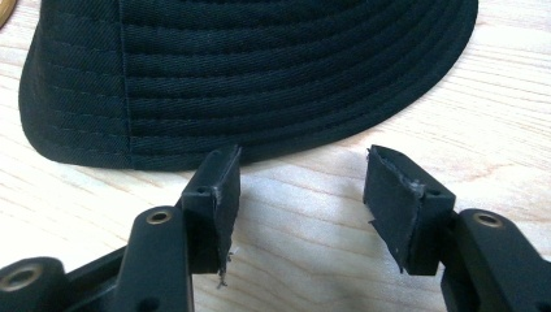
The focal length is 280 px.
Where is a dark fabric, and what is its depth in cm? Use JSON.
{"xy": [163, 79], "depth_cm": 9.9}
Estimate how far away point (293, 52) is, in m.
0.111
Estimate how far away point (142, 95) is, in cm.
10.0
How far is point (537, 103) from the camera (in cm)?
13.3
